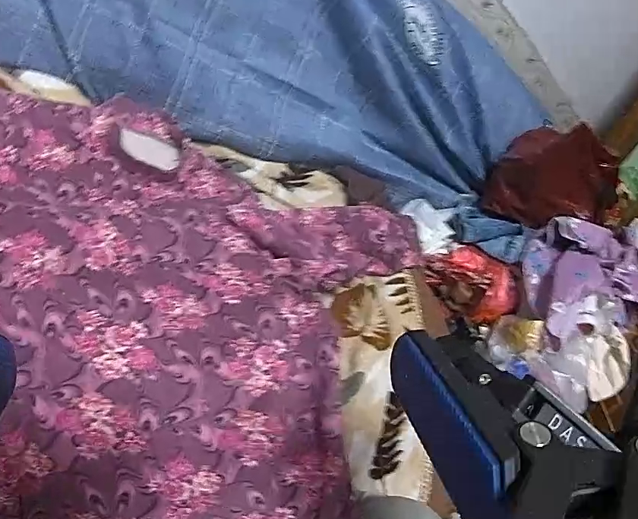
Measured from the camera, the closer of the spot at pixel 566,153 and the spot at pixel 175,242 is the spot at pixel 175,242.
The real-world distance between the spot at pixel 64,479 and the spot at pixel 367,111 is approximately 0.676 m.
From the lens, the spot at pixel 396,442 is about 0.509 m away.
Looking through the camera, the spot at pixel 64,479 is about 0.251 m away.
